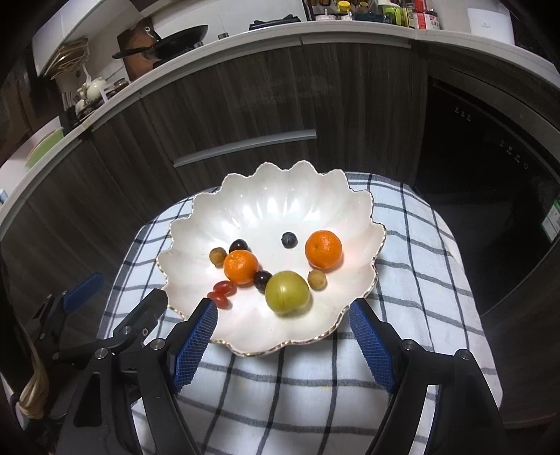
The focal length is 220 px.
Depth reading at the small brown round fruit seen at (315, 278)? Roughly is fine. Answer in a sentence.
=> That's 241 millimetres.
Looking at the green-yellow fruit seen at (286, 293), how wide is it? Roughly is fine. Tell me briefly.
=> Roughly 47 millimetres.
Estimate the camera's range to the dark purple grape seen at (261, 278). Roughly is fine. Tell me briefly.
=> Roughly 248 millimetres from the viewpoint.
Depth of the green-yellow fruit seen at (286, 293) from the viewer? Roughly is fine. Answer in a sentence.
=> Its depth is about 213 millimetres.
